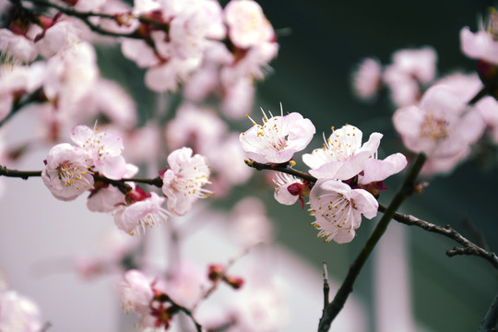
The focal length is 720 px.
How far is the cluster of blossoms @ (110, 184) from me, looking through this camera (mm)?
It's roughly 248 mm from the lens.
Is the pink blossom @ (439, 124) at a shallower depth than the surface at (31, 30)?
yes
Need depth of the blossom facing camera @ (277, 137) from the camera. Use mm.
233 mm, roughly.
